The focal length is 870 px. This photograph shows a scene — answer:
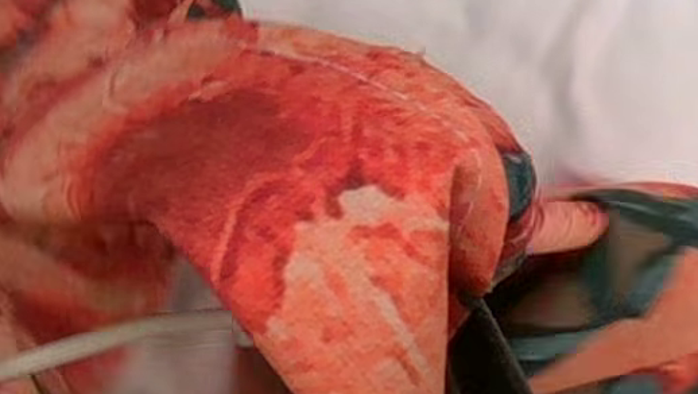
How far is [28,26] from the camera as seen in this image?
0.411 meters

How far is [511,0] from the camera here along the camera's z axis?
15.52 inches

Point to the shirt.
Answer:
[320, 217]

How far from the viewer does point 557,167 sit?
15.01 inches

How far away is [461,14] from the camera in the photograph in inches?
15.56

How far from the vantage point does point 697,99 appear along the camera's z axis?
1.261ft

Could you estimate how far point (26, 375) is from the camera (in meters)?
0.364

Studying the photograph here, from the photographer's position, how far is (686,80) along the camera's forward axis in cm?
38.6

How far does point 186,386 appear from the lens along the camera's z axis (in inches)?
14.34
